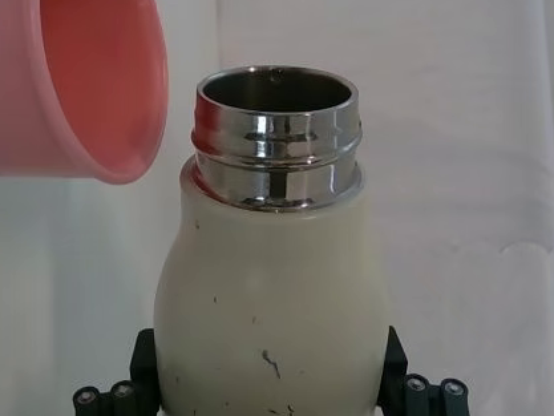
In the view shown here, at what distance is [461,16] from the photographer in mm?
464

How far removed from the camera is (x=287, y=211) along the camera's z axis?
0.121 metres

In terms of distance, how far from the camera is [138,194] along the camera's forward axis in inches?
12.63

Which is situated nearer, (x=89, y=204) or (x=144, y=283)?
(x=89, y=204)

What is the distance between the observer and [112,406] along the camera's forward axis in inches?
5.80

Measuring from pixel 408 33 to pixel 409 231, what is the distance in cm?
18.0

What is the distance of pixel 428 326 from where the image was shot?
486 millimetres

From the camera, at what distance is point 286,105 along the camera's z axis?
146mm

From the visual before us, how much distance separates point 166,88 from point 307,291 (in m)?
0.078

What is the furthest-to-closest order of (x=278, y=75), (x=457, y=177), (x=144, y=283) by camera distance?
(x=457, y=177) → (x=144, y=283) → (x=278, y=75)

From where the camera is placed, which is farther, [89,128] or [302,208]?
[89,128]

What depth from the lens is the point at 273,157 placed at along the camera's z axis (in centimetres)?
11.7

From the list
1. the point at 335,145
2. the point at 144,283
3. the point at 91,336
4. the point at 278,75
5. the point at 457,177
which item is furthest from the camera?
the point at 457,177

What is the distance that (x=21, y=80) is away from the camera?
10.1 cm

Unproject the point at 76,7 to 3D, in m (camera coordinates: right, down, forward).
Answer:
(-0.060, -0.060, 0.150)

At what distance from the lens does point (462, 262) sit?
0.477 meters

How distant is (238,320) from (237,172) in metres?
0.038

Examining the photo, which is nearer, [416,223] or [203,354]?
[203,354]

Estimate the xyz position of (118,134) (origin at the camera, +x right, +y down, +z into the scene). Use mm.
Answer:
(-46, -21, 149)

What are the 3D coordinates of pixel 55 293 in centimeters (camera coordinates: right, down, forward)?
(-9.9, 3.8, 23.0)

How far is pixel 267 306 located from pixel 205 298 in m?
0.016

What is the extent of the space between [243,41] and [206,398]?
1.411 ft

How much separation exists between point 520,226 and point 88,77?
0.412m
